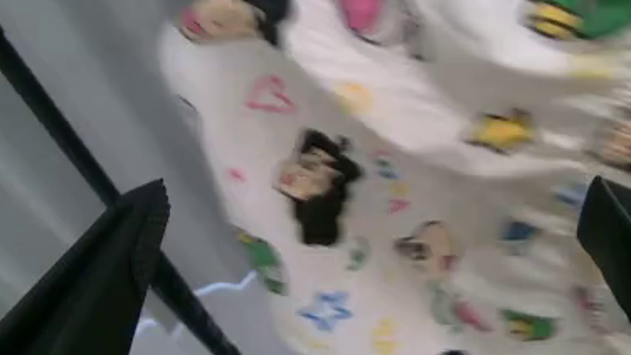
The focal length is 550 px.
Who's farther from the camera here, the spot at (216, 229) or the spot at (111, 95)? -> spot at (216, 229)
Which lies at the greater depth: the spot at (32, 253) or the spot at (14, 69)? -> spot at (32, 253)
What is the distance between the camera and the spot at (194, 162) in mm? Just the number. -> 1345
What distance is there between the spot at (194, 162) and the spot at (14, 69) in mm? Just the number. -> 859
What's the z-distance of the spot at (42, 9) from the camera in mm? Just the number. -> 1040
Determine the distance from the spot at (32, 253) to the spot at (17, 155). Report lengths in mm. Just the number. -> 263
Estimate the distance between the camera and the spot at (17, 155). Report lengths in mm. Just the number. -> 1173
